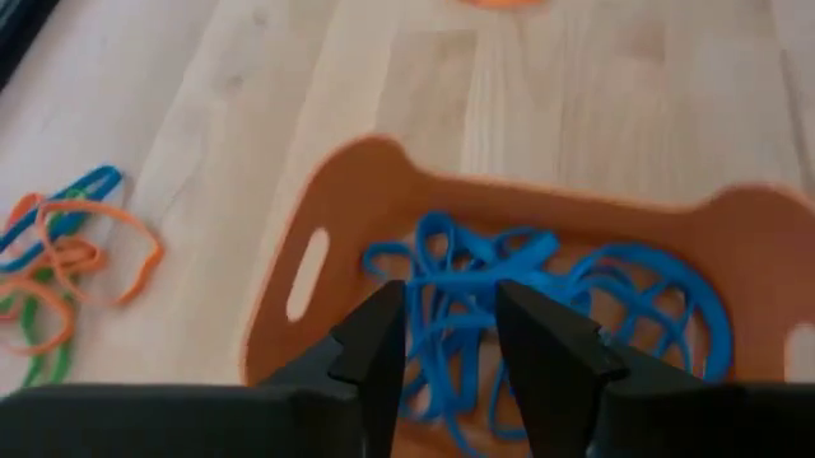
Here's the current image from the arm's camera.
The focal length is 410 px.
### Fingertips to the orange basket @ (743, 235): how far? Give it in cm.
9.3 cm

